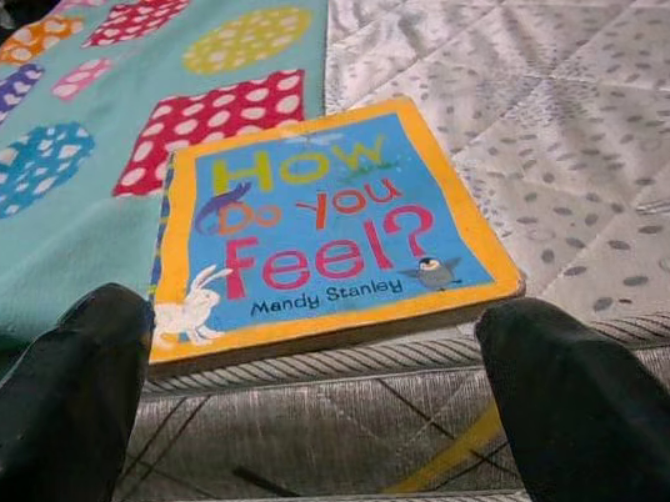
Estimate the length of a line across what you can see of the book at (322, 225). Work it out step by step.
Actual size ≈ 16.1 cm
Edges: (159, 261), (468, 195)
Size in pixels = √((468 - 159)² + (261 - 195)²) = 316 px
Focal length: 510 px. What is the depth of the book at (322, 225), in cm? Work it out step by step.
Distance = focal length × actual size / size in pixels = 510 × 16.1 / 316 = 26.0 cm
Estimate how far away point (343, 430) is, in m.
0.206
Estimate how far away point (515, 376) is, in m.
0.089
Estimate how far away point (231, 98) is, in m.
0.404
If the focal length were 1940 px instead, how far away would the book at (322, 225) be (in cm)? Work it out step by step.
Distance = focal length × actual size / size in pixels = 1940 × 16.1 / 316 = 98.8 cm
